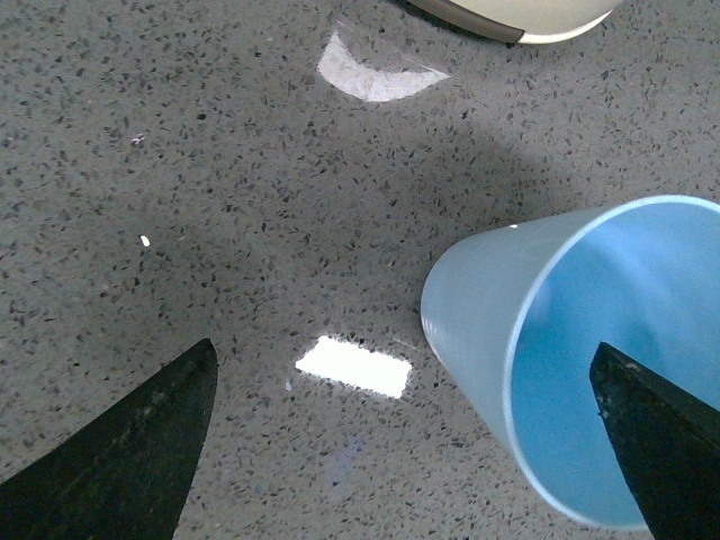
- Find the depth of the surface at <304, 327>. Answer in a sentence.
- The surface at <304, 327> appears at a camera distance of 16.2 cm.
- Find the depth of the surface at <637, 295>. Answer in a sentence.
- The surface at <637, 295> appears at a camera distance of 13.8 cm.
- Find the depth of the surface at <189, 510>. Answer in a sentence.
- The surface at <189, 510> appears at a camera distance of 15.7 cm.
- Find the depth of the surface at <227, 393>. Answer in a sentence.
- The surface at <227, 393> appears at a camera distance of 15.7 cm.
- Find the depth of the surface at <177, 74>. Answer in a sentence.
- The surface at <177, 74> appears at a camera distance of 14.5 cm.
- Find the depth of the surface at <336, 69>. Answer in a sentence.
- The surface at <336, 69> appears at a camera distance of 15.7 cm.
